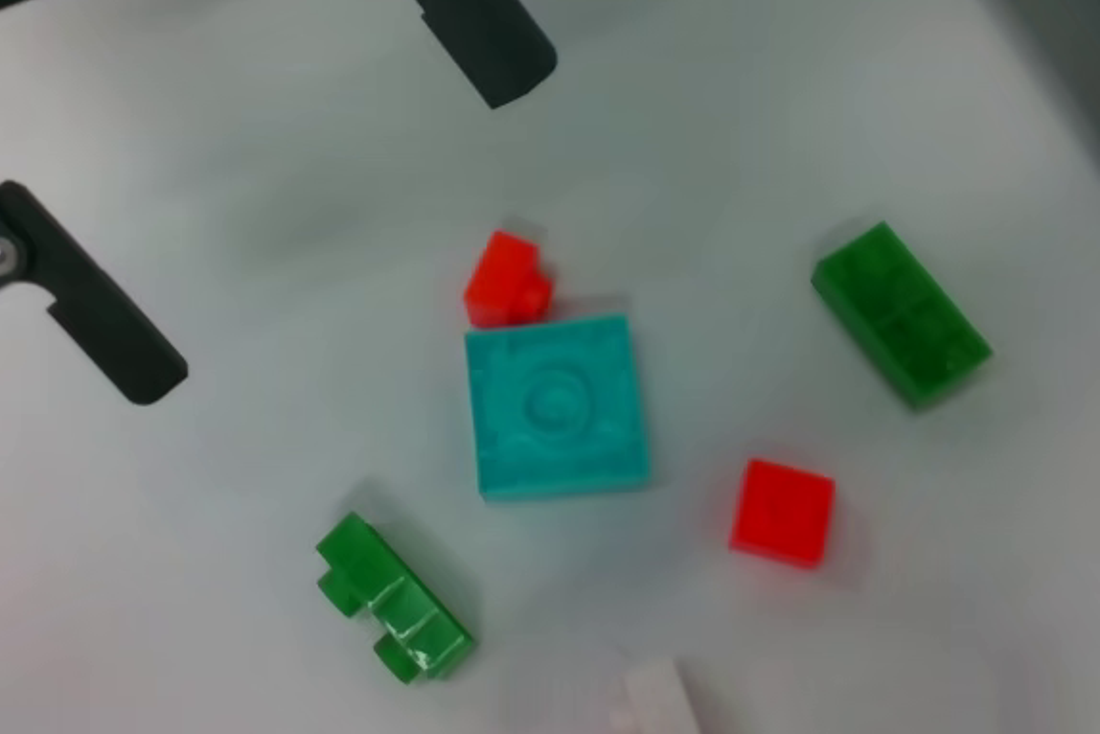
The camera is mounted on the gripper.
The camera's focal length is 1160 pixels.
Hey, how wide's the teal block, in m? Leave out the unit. 0.032
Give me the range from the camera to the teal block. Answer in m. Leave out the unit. 0.218
